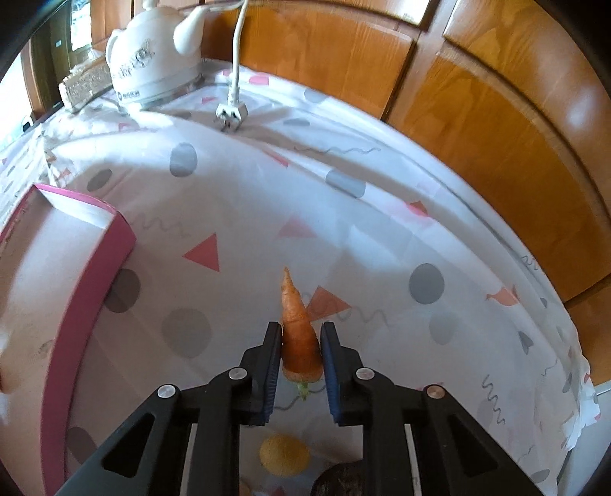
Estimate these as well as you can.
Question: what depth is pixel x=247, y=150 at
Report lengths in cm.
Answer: About 16 centimeters.

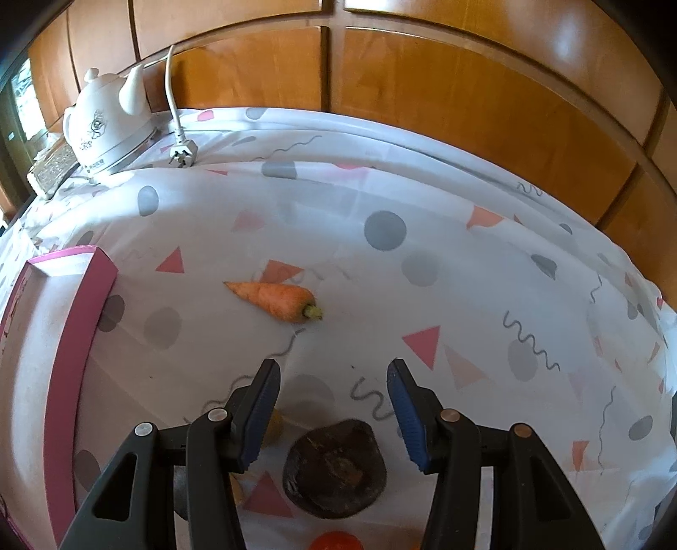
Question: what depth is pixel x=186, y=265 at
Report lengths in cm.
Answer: About 17 centimeters.

